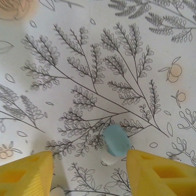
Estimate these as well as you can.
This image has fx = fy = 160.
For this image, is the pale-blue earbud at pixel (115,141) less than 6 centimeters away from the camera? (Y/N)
N
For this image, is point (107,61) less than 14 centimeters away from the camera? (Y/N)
Y
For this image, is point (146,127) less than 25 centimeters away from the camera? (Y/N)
Y
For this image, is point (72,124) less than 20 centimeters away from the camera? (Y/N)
Y
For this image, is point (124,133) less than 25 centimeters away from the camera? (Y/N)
Y
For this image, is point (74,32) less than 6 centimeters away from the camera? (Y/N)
N
